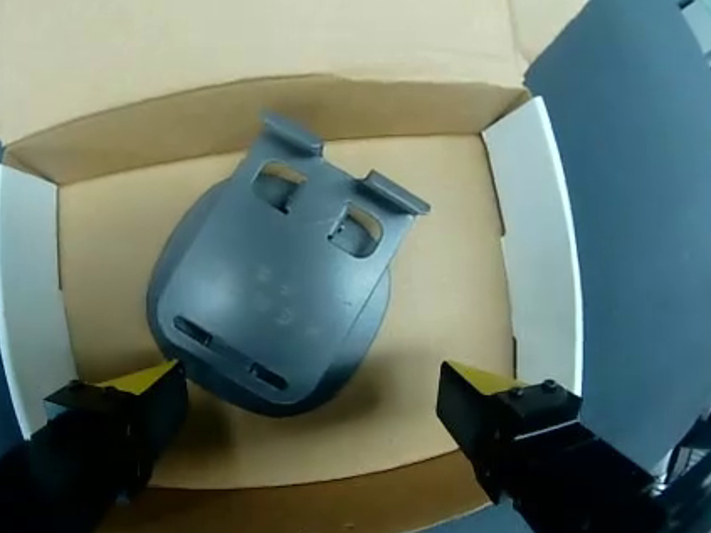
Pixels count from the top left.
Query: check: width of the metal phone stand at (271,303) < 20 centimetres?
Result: yes
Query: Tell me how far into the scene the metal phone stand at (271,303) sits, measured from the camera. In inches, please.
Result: 4.5
